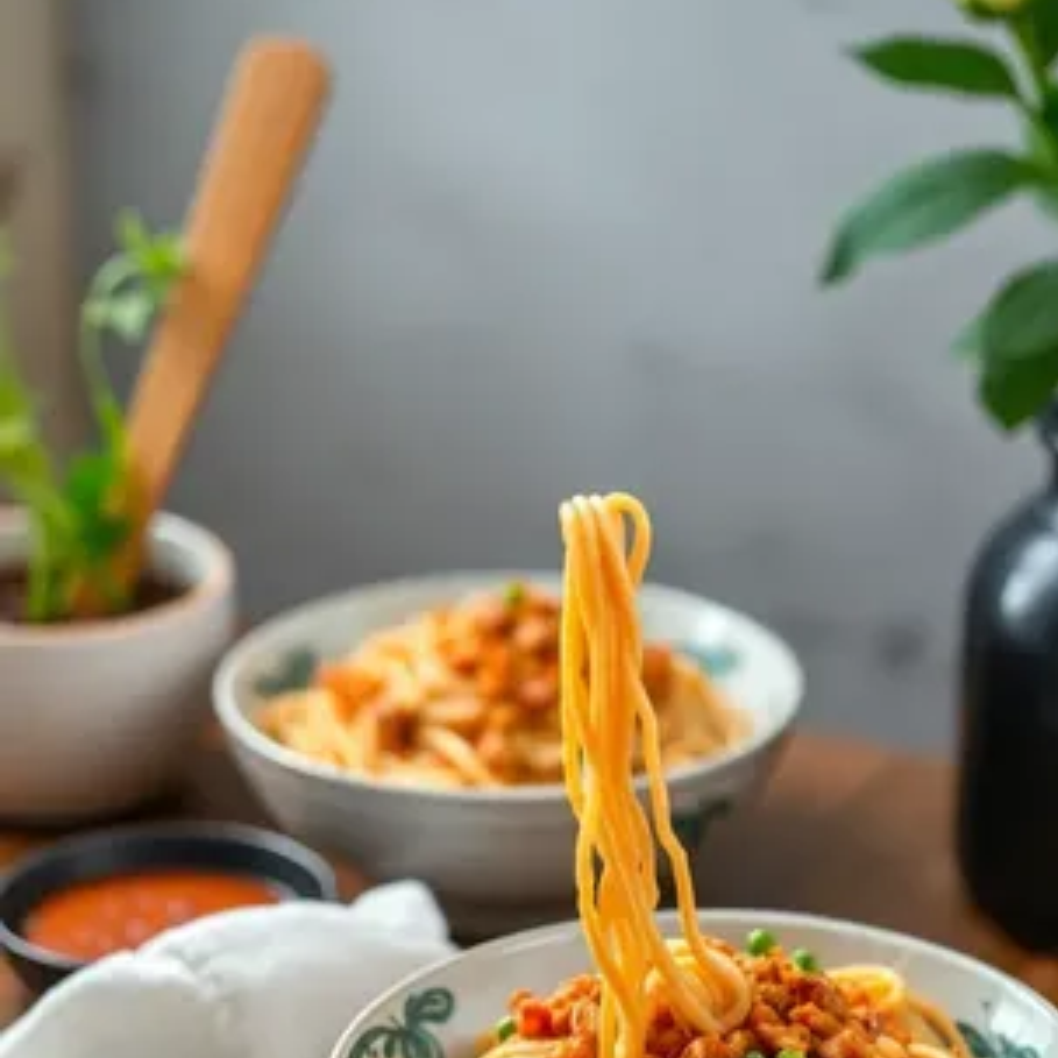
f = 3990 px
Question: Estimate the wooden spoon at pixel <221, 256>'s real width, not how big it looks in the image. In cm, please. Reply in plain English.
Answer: The wooden spoon at pixel <221, 256> has a width of 2.5cm.

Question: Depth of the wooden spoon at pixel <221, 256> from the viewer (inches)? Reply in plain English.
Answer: The wooden spoon at pixel <221, 256> sits 51.6in from the camera.

